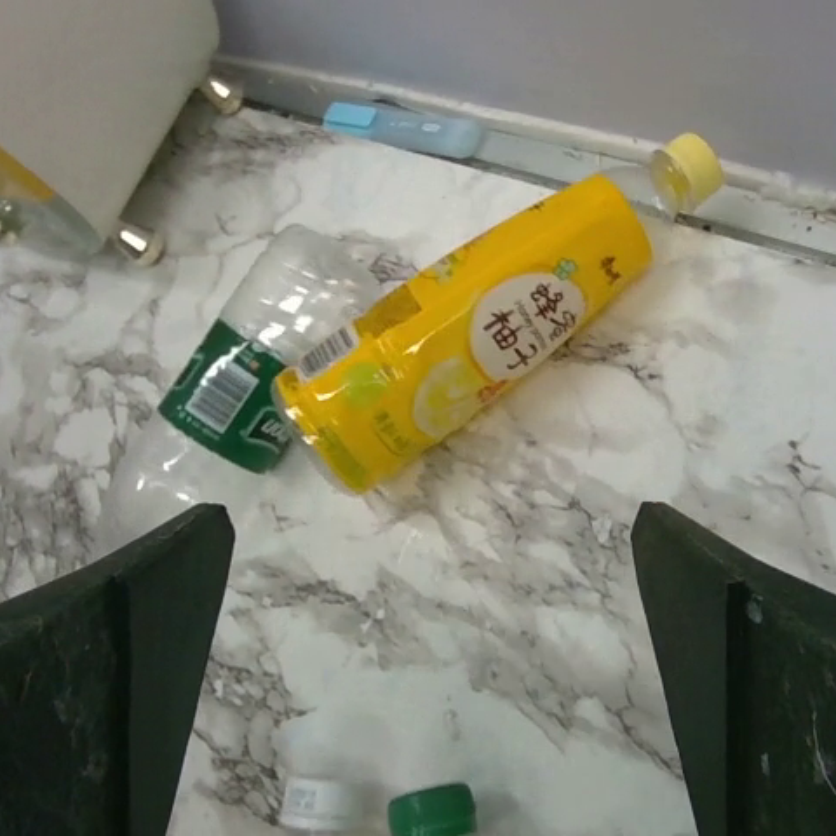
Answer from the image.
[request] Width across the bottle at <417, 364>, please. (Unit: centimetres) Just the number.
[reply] 5.9
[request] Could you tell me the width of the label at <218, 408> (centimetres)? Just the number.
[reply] 5.9
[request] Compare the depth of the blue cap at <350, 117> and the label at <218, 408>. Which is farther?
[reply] blue cap
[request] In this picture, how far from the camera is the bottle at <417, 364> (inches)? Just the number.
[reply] 12.1
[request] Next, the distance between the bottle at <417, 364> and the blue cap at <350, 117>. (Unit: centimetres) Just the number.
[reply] 25.4
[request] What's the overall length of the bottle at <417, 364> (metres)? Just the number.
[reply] 0.213
